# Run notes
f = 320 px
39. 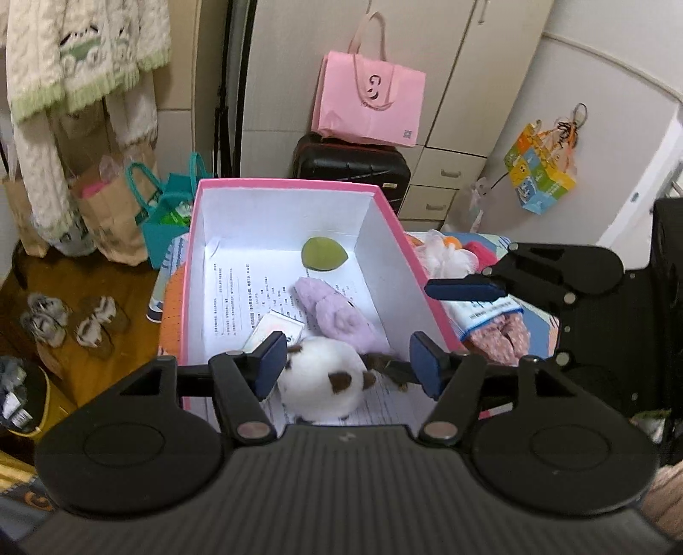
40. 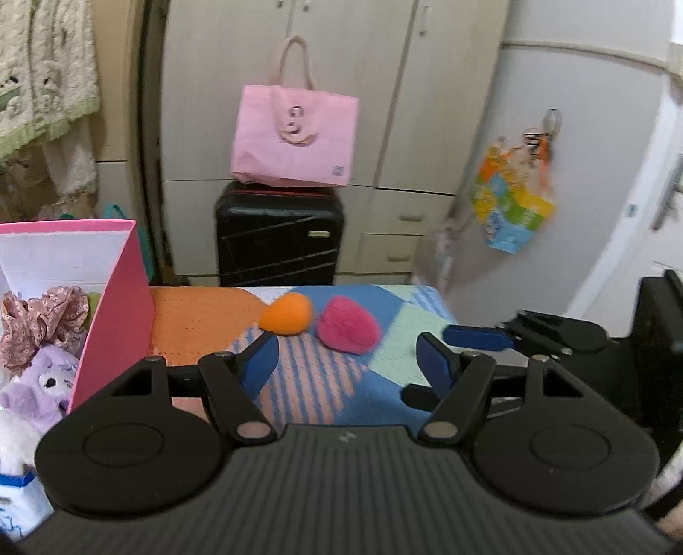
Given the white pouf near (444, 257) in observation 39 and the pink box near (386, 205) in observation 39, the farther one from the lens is the white pouf.
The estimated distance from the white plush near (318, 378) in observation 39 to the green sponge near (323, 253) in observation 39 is 19 cm.
